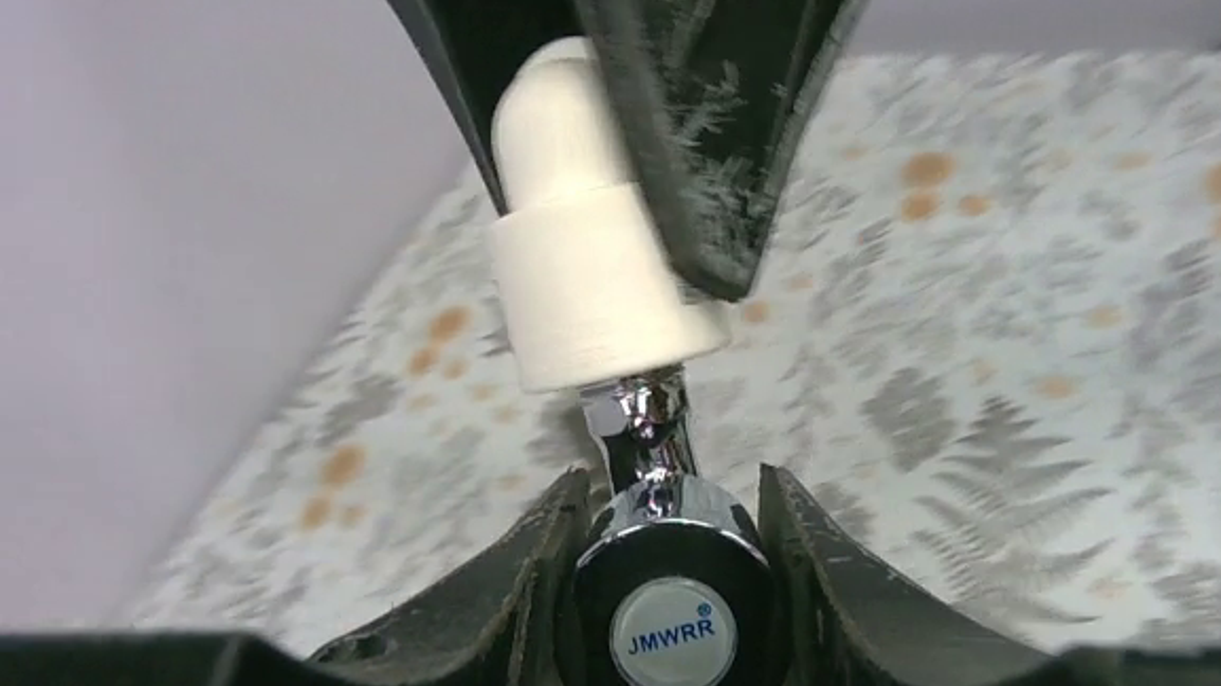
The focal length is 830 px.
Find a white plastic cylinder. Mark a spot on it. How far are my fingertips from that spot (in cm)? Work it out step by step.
Where the fingertips would meet: at (678, 493), depth ≈ 14.9 cm
White plastic cylinder: at (599, 308), depth ≈ 12.9 cm
Ahead = object depth - fingertip depth = 12.9 - 14.9 = -2.0 cm
Right of the fingertips ≈ -1.2 cm
Down from the fingertips ≈ -3.1 cm
Distance = sqrt(ahead^2 + right^2 + down^2) = sqrt((-2.0)^2 + (-1.2)^2 + (-3.1)^2) = 3.9 cm
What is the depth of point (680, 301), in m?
0.131
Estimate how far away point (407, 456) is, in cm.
62.5
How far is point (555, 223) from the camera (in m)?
0.130
